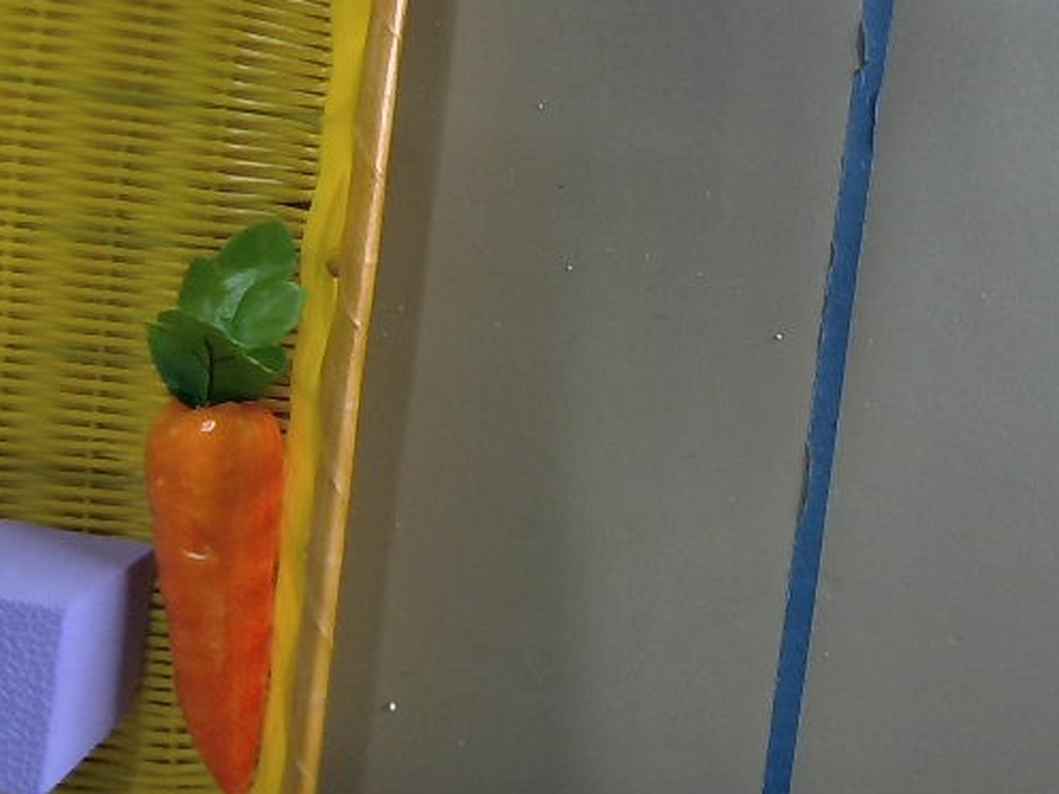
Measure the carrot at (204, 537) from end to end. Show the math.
Real size ≈ 16.2 cm
Opposite edges: (187, 722), (233, 237)
Apparent size = √((233 - 187)² + (722 - 237)²) = 487 px
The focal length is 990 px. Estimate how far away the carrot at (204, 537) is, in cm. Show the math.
Distance = focal length · real size / apparent size = 990 · 16.2 / 487 = 32.9 cm
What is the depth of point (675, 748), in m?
0.357
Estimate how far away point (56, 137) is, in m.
0.337
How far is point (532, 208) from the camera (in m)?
0.345
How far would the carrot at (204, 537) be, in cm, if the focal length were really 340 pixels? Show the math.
Distance = focal length · real size / apparent size = 340 · 16.2 / 487 = 11.3 cm
